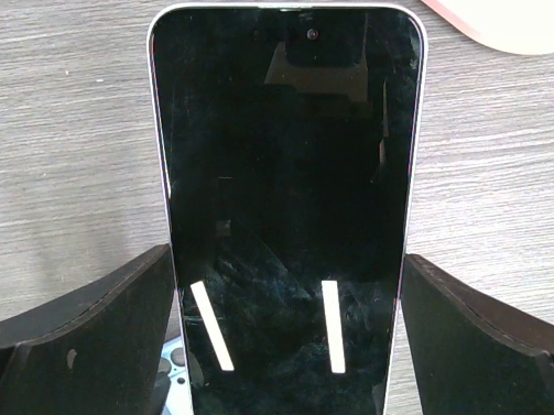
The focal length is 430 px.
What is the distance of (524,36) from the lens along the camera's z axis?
0.27 m

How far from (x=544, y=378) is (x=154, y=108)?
0.11 meters

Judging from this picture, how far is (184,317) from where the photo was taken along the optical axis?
0.15m

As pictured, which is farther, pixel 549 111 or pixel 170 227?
pixel 549 111

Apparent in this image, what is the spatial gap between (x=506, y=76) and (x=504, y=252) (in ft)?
0.42

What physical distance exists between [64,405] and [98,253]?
0.25m

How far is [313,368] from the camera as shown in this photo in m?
0.15

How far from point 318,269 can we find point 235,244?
1.08 inches

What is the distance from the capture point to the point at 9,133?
0.965ft

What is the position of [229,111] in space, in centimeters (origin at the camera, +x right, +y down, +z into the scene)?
(-1.3, -2.7, 12.1)

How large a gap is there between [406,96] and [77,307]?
0.10m

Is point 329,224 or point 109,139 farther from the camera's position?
point 109,139

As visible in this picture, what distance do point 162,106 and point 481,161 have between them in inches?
10.15

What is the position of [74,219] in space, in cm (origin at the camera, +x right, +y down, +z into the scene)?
(-14.1, 0.8, 30.5)

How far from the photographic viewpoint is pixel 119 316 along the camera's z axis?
0.10 metres

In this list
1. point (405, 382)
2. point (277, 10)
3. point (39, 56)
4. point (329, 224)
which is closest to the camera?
point (277, 10)

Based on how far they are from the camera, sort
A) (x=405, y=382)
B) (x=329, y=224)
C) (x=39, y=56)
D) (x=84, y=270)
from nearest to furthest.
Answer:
1. (x=329, y=224)
2. (x=39, y=56)
3. (x=84, y=270)
4. (x=405, y=382)

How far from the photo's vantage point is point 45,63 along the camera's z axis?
288 mm

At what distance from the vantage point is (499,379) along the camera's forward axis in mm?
72

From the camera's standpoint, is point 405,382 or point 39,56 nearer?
point 39,56

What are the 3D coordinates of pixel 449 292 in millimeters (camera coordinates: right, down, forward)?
(42, 20, 102)

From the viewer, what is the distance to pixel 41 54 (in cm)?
28.7

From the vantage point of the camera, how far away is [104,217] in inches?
12.01
